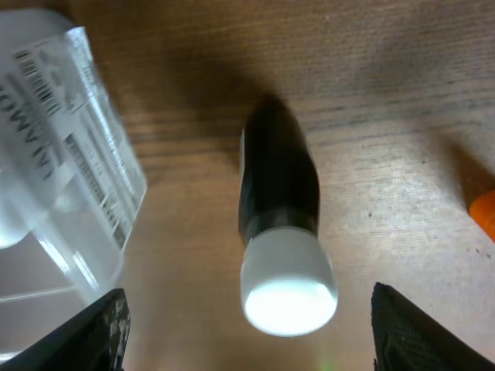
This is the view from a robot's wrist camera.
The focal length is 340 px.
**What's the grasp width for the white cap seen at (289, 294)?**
About 2.8 cm

